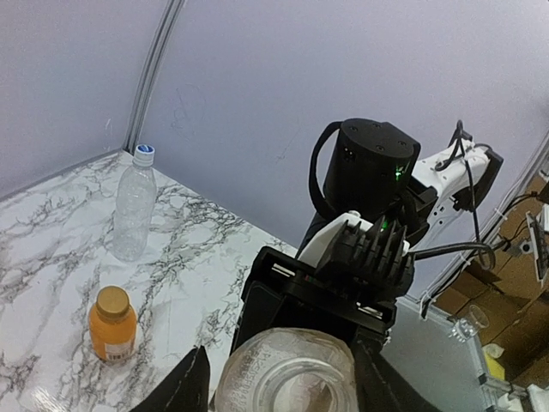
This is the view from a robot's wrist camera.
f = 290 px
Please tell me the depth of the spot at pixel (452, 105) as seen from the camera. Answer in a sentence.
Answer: The depth of the spot at pixel (452, 105) is 55.9 centimeters.
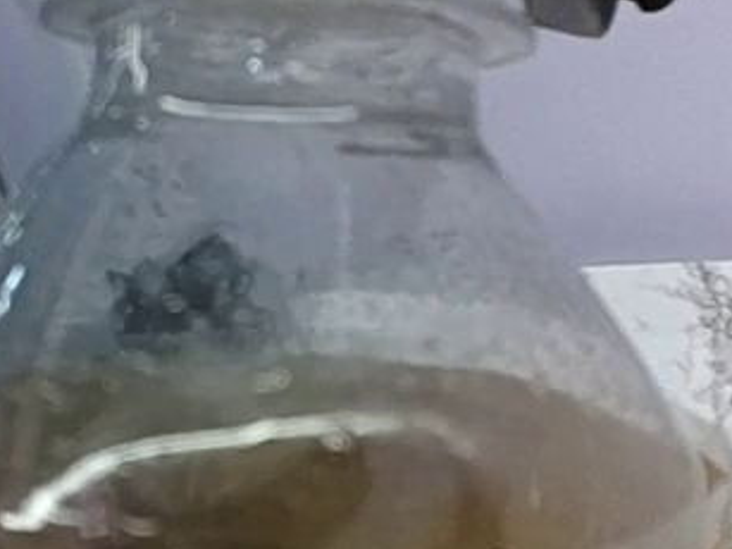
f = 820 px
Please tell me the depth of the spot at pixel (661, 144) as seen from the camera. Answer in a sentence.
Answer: The depth of the spot at pixel (661, 144) is 67.1 centimeters.
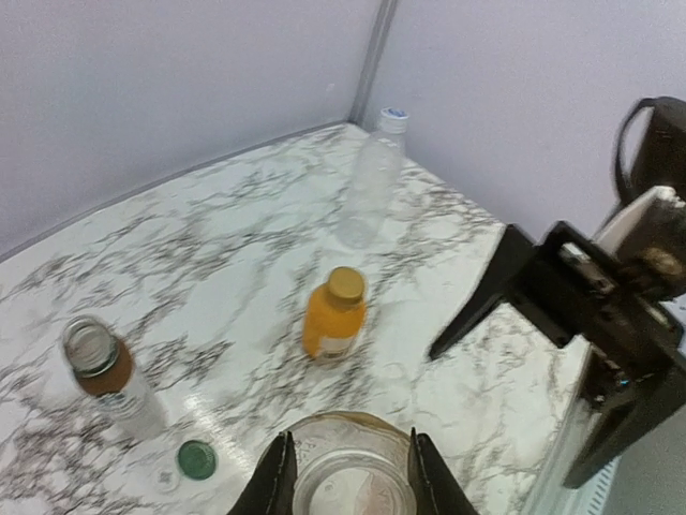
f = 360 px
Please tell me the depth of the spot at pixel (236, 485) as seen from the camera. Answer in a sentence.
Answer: The depth of the spot at pixel (236, 485) is 29.2 centimeters.
